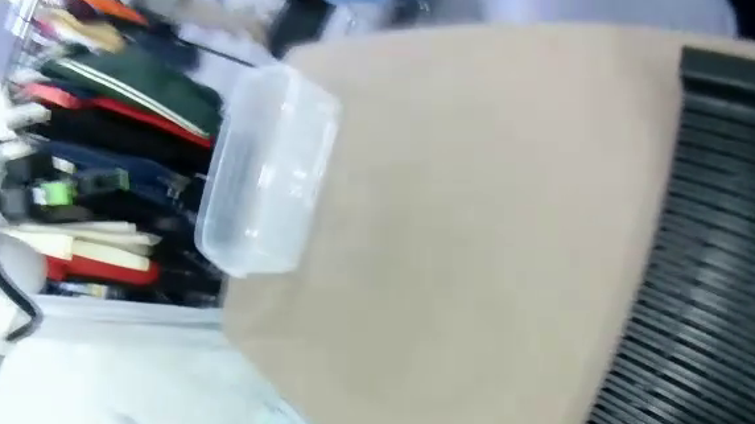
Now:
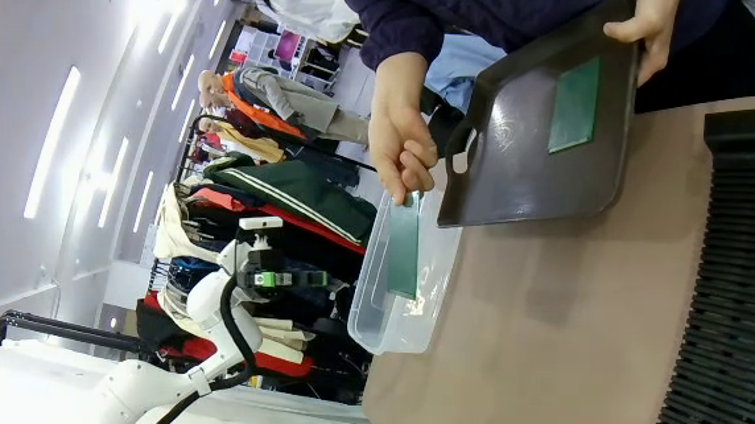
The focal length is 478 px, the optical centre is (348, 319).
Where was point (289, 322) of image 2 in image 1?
[130, 225]
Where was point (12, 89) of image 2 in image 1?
out of view
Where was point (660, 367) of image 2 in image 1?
[601, 307]
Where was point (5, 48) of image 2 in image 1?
out of view
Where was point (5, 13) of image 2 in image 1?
out of view
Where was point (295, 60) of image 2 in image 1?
out of view
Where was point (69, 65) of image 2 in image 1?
out of view
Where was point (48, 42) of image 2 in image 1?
out of view
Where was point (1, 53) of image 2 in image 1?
out of view
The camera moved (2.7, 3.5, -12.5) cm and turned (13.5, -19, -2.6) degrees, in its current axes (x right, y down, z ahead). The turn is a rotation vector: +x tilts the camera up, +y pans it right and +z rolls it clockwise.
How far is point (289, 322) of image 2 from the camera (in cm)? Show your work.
In image 1: (130, 225)
Lens distortion: too large to triangulate
Depth by eye ≈ 206.7 cm
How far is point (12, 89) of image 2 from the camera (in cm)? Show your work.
In image 1: out of view, so can't triangulate
Depth by eye ≈ 226.5 cm
